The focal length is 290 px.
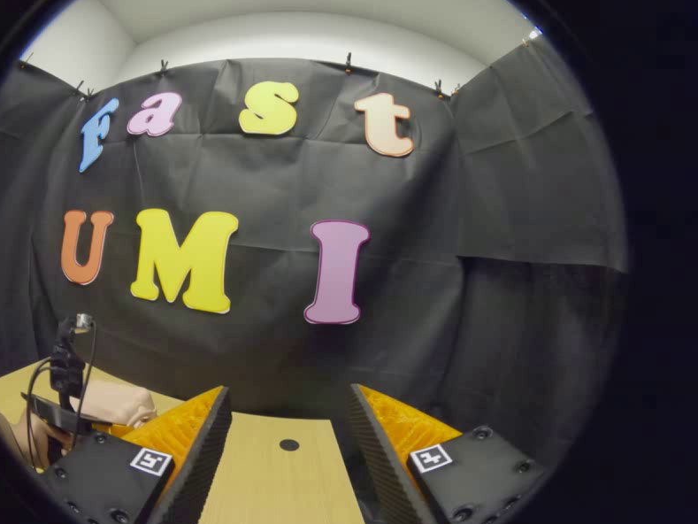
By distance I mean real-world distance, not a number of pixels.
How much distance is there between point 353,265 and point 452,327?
17.45 inches

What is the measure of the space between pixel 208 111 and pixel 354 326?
946 millimetres

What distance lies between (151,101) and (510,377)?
5.413 feet

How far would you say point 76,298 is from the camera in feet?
2.344

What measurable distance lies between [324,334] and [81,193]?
1.089 metres

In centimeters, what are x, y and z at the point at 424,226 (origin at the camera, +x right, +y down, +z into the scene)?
(25.6, -13.8, 95.5)

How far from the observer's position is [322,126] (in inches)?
34.45

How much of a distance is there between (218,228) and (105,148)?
67.5 centimetres

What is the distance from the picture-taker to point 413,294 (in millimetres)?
924

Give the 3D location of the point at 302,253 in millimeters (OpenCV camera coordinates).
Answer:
(-131, -29, 818)

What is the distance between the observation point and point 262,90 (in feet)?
2.752

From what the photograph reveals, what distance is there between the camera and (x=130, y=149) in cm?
76.3

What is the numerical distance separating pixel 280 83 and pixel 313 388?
3.904 ft

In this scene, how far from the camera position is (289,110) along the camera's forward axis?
2.807ft

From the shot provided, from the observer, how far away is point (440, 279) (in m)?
0.956

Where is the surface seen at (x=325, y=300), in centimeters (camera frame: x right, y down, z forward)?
(-6.4, 12.3, 82.6)

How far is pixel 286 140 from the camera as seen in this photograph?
0.833m

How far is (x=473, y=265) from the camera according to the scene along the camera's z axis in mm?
989

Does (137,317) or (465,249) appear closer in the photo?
(137,317)
